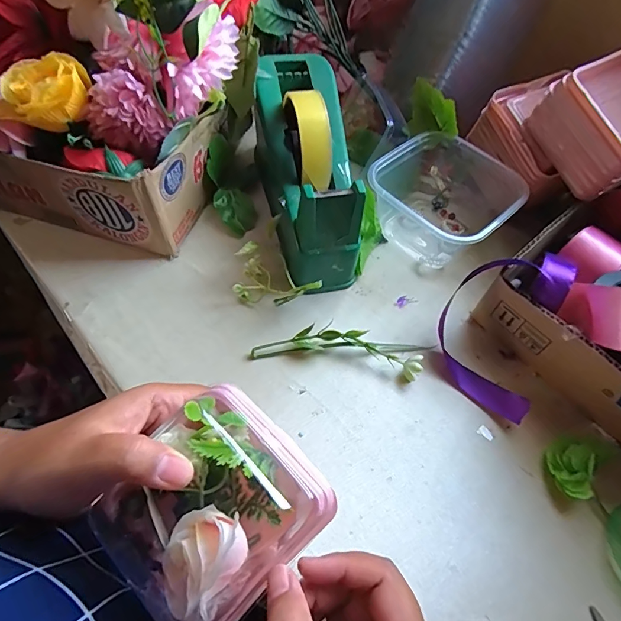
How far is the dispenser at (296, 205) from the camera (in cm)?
36.2
